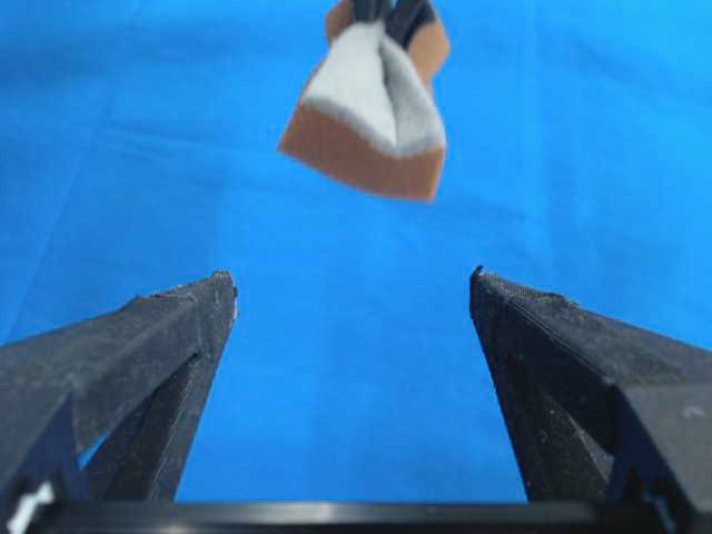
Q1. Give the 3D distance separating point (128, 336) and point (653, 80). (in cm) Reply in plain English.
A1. Point (128, 336) and point (653, 80) are 45.0 centimetres apart.

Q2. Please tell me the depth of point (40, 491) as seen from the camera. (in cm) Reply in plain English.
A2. The distance between the lens and point (40, 491) is 8.8 centimetres.

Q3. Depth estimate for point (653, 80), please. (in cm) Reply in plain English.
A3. Looking through the camera, point (653, 80) is about 47.0 centimetres away.

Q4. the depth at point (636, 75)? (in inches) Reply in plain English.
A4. From the viewpoint of this photo, point (636, 75) is 18.6 inches away.

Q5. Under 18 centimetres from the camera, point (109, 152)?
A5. no

